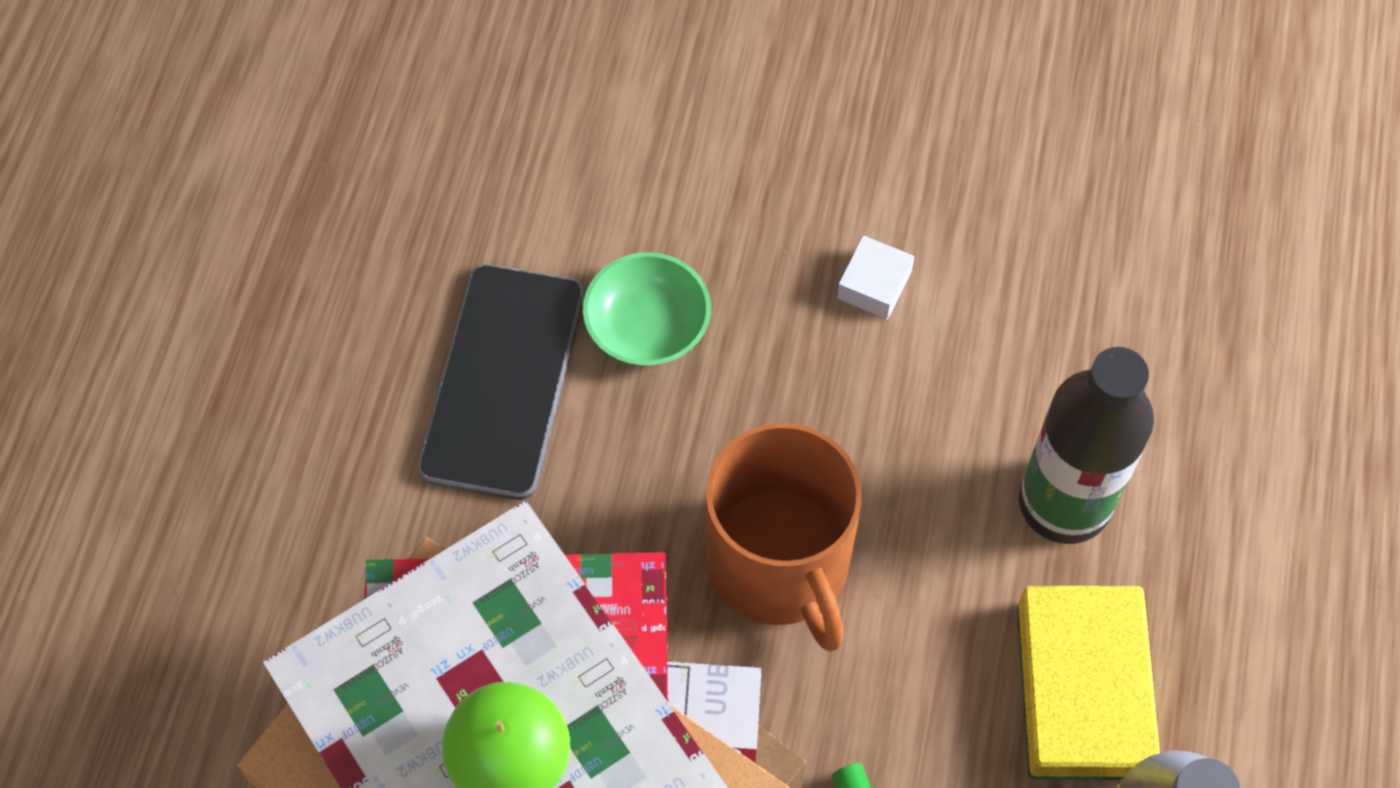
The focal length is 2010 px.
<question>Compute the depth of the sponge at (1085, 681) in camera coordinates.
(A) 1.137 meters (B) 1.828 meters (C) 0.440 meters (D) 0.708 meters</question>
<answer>(A) 1.137 meters</answer>
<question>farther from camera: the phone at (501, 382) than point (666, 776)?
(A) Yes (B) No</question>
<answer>(A) Yes</answer>
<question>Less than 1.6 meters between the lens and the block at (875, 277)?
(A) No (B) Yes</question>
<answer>(B) Yes</answer>
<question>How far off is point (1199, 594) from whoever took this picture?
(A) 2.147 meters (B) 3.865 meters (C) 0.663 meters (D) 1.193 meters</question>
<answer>(D) 1.193 meters</answer>
